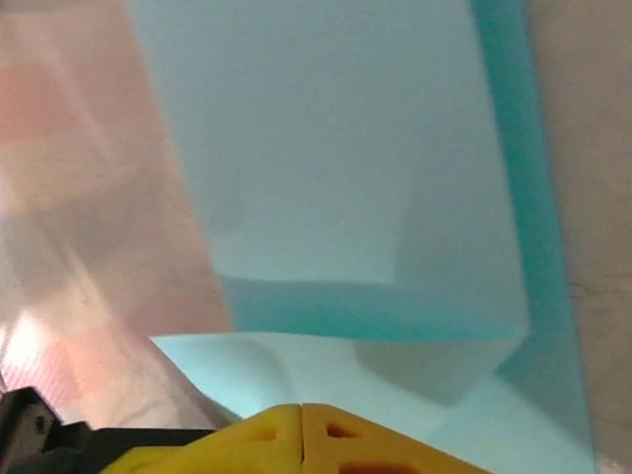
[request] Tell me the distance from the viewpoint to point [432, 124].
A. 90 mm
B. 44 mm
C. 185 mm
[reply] A. 90 mm
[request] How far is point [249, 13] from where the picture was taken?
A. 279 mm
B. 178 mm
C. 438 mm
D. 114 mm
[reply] D. 114 mm
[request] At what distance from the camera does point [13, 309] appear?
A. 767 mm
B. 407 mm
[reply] B. 407 mm
